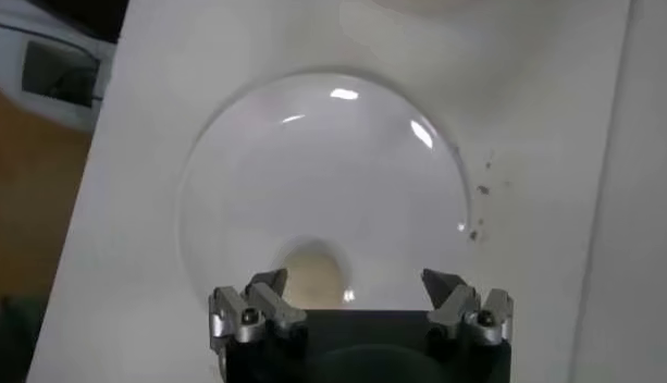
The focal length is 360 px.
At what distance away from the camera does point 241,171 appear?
15.35 inches

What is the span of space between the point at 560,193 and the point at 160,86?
0.488m

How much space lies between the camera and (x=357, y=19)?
0.419m

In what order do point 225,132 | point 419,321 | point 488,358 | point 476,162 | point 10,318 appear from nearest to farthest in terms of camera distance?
point 488,358 < point 419,321 < point 225,132 < point 476,162 < point 10,318

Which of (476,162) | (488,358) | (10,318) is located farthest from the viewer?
(10,318)

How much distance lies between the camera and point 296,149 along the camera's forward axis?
15.68 inches

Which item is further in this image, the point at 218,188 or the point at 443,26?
the point at 443,26

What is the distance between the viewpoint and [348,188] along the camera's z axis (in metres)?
0.406

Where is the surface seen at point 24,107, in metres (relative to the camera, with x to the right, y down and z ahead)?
(-0.761, -0.208, 0.883)

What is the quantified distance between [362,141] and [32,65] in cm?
92.7

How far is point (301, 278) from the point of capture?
0.372 metres

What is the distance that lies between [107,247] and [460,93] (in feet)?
1.434

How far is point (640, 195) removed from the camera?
0.391 metres

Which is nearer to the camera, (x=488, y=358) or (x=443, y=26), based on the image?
(x=488, y=358)

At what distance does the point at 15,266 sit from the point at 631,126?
4.684 ft

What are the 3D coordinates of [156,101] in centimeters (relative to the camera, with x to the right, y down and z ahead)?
(-19.6, -9.9, 39.6)

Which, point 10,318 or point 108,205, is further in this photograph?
point 10,318

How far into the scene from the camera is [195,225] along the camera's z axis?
0.384 metres

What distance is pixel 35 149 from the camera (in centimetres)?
102.9

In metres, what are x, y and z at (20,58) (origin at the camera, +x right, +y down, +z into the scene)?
(-0.753, -0.320, 0.862)

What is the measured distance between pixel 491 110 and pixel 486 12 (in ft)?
0.400

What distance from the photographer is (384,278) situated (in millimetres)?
407

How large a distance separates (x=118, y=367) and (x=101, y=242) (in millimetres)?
134
